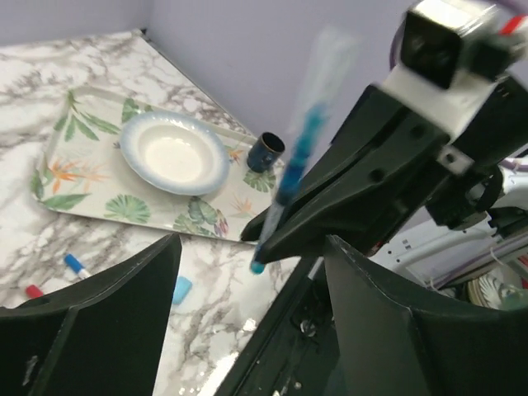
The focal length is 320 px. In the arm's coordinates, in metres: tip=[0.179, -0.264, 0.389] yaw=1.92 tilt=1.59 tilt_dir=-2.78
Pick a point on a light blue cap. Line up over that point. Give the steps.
Light blue cap: pixel (184, 285)
Going straight down, the gripper lands at: (119, 392)
Gap right in the image ~ 0.053 m
Gap up in the image ~ 0.151 m
Image right, in the arm's axes = (cos(yaw), sin(yaw)) = (cos(1.92), sin(1.92)) = (-0.342, 0.940)
Image up, in the arm's axes = (-sin(yaw), cos(yaw)) = (-0.940, -0.342)
Move = gap right * image right + gap up * image up = 0.053 * (-0.342, 0.940) + 0.151 * (-0.940, -0.342) = (-0.160, -0.002) m
New position = tip + move = (0.179, -0.264) + (-0.160, -0.002) = (0.019, -0.266) m
Length of the move = sqrt((-0.160)**2 + (-0.002)**2) = 0.160 m
Lined up before the move (within 0.02 m)? 0.160 >= 0.02, so no
